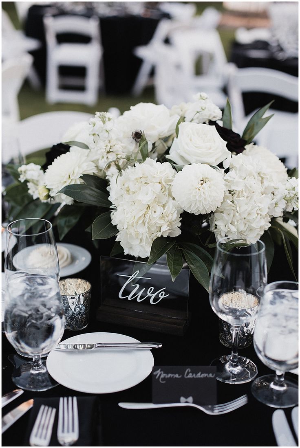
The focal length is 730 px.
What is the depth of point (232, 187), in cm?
114.8
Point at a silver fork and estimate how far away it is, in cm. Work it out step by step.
Location: (204, 408)
Edge pixels: (120, 406), (247, 402)
Apparent size = sqrt((247 - 120)^2 + (406 - 402)^2) = 127 px
Physical size ≈ 18.2 cm
Distance from the camera = focal length * physical size / apparent size = 730 * 18.2 / 127 = 104.6 cm
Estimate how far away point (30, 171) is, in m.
1.335
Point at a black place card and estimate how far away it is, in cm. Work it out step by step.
Location: (184, 384)
Edge pixels: (152, 383), (216, 385)
Apparent size = sqrt((216 - 152)^2 + (385 - 383)^2) = 64 px
Physical size ≈ 9.2 cm
Distance from the camera = focal length * physical size / apparent size = 730 * 9.2 / 64 = 104.9 cm
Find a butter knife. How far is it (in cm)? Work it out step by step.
Location: (109, 345)
Edge pixels: (54, 348), (161, 345)
Apparent size = sqrt((161 - 54)^2 + (348 - 345)^2) = 107 px
Physical size ≈ 16.6 cm
Distance from the camera = focal length * physical size / apparent size = 730 * 16.6 / 107 = 113.3 cm
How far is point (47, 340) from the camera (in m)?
1.035
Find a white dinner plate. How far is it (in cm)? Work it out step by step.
Location: (100, 365)
Edge pixels: (46, 366), (153, 363)
Apparent size = sqrt((153 - 46)^2 + (366 - 363)^2) = 107 px
Physical size ≈ 16.0 cm
Distance from the camera = focal length * physical size / apparent size = 730 * 16.0 / 107 = 109.2 cm
